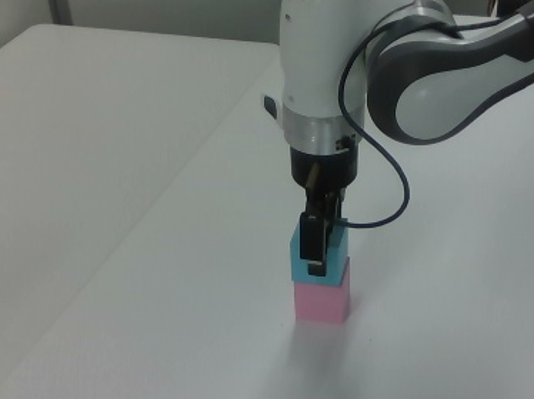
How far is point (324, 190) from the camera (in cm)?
94.7
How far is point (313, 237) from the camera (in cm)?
95.2
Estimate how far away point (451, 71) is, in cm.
76.1
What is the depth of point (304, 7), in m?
0.810
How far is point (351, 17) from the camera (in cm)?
81.8
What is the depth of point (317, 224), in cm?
94.0
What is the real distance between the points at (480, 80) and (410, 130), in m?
0.074
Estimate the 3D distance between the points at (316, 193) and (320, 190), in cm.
0.6
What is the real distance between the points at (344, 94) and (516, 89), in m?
0.170
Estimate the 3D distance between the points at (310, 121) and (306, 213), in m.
0.136
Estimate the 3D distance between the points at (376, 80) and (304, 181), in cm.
19.2
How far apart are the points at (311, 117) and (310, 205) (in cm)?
11.9
